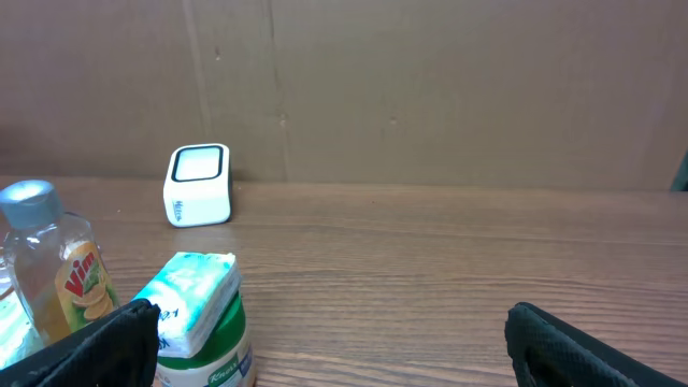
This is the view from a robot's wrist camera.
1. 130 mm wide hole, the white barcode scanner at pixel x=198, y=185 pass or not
Yes
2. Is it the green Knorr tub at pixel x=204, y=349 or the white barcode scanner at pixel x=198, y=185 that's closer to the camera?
green Knorr tub
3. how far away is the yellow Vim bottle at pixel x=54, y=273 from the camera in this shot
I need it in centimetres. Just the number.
25.0
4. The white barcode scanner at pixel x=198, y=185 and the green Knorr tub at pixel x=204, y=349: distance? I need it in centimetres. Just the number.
31.9
